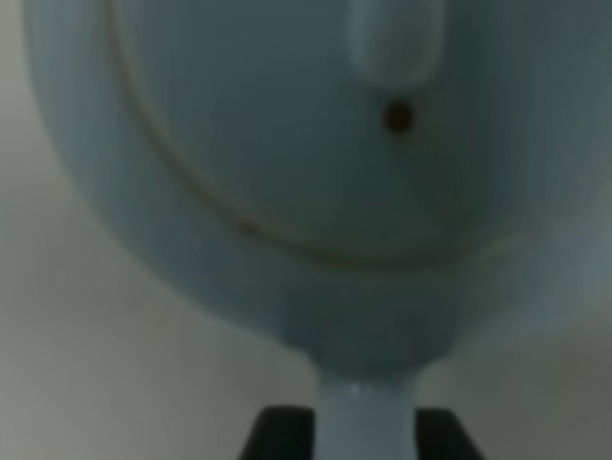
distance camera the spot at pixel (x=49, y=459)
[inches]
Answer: I'd say 12.0 in.
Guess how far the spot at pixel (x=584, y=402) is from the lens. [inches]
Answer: It's about 8.6 in away.
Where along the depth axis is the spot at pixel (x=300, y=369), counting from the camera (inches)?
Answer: About 9.9 in.
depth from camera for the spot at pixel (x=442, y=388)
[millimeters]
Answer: 235 mm.
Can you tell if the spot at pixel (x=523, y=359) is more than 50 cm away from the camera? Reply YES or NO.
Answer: NO
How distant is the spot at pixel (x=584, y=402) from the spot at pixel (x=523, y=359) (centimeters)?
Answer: 1.4 cm
